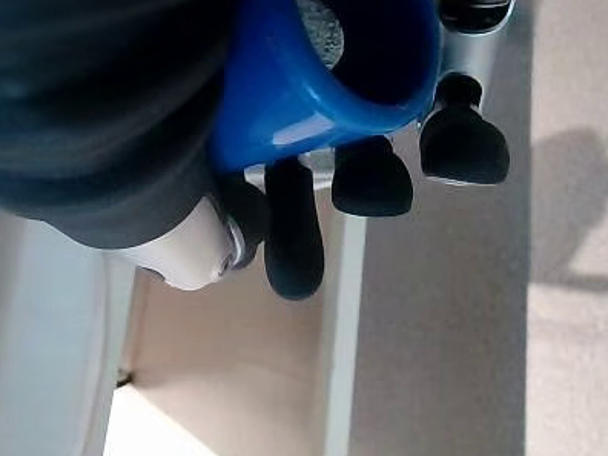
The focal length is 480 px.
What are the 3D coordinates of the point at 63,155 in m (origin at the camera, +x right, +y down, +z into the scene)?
(-0.031, -0.009, 0.062)

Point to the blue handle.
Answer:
[323, 39]

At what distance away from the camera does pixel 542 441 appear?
548mm

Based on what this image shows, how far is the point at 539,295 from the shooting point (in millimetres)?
579

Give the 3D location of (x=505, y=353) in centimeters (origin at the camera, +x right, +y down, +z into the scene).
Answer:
(25.0, 15.6, 60.3)

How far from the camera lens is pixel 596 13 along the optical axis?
567mm

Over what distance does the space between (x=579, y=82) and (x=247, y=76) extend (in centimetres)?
61.2

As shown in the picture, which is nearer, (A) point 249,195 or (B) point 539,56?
(A) point 249,195

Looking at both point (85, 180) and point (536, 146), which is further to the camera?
point (536, 146)

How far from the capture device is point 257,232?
12.6 centimetres

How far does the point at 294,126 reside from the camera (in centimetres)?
8.5

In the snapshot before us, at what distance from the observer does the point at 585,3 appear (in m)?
0.578

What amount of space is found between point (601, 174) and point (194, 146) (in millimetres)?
581

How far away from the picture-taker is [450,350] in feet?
2.209

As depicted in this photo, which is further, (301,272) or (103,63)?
(301,272)

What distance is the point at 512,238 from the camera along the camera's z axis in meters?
0.620

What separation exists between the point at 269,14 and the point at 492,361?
0.630 m
